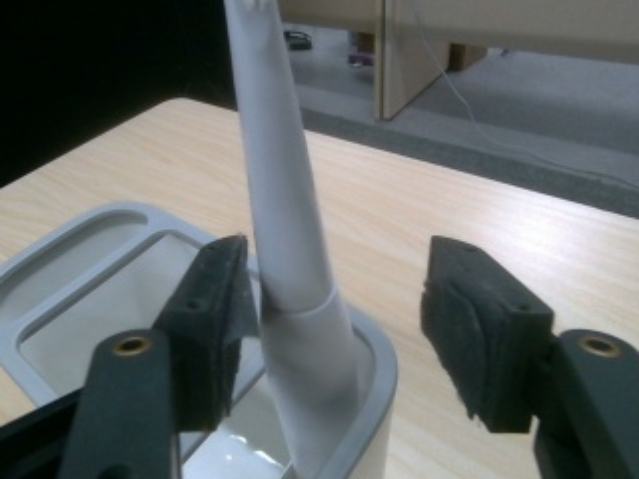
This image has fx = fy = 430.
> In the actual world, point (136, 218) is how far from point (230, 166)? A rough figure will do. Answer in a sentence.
Point (230, 166) lies at a distance from point (136, 218) of about 24 centimetres.
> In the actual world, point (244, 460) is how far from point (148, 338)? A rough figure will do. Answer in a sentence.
Point (148, 338) lies at a distance from point (244, 460) of about 17 centimetres.
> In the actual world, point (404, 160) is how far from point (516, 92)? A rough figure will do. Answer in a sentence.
Point (516, 92) lies at a distance from point (404, 160) of about 183 centimetres.
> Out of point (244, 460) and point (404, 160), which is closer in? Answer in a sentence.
Of point (404, 160) and point (244, 460), the one nearer the lens is point (244, 460).
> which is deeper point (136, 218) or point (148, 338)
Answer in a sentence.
Between point (136, 218) and point (148, 338), the one lying at greater depth is point (136, 218).
